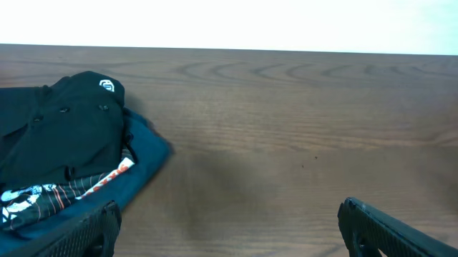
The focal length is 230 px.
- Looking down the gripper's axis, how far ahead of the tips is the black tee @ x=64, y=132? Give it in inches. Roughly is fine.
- Close to 8 in.
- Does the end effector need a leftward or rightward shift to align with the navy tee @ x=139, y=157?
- Left, that's it.
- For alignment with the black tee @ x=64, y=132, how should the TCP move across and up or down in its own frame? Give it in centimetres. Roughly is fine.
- Move the gripper 22 cm left and 6 cm down.
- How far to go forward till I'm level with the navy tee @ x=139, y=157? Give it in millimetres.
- Approx. 230 mm.
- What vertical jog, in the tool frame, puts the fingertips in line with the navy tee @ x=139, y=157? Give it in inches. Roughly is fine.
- The TCP, moving up or down in gripper coordinates to center on the navy tee @ x=139, y=157, needs to go 5 in down.
